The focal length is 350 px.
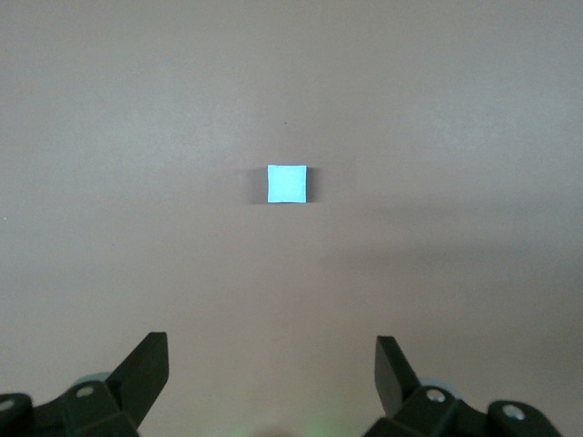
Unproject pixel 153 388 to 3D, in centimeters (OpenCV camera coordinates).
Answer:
(-5.6, 6.5, 13.8)

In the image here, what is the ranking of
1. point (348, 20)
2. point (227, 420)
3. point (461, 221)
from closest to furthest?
point (348, 20), point (461, 221), point (227, 420)

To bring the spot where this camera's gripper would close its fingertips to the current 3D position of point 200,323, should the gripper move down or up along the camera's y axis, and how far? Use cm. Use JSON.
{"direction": "down", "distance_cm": 12.6}

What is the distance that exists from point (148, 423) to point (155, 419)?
0.017m

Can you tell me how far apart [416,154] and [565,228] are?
0.304m

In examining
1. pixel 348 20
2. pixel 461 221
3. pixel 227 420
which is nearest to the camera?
pixel 348 20

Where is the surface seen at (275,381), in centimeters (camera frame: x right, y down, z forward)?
(-3.6, 30.2, 67.0)

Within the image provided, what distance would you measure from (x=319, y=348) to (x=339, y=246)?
19.8cm

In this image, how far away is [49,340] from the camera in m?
0.662

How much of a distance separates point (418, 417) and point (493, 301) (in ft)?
2.127

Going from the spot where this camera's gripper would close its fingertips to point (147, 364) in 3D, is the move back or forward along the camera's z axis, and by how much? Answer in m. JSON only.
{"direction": "back", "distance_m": 0.034}

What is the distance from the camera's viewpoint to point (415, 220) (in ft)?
2.063

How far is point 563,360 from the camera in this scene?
0.659 m

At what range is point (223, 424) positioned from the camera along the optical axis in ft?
2.242

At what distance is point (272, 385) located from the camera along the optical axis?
671 mm

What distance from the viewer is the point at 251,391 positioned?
674mm

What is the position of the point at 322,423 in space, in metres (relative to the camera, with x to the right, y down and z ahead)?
(0.055, 0.391, 0.681)

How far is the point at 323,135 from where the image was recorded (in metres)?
0.611

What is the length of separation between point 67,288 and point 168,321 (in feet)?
0.639

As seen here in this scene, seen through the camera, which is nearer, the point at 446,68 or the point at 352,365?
the point at 446,68

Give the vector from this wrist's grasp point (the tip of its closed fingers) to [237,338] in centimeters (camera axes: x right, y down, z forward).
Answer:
(-9.6, 15.5, 49.5)

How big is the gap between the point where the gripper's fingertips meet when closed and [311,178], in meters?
0.479

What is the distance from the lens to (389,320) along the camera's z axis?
65.3cm

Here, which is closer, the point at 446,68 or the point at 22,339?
the point at 446,68

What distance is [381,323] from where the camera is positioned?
2.144 feet

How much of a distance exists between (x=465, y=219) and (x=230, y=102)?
0.464m

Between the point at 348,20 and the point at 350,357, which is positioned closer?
the point at 348,20
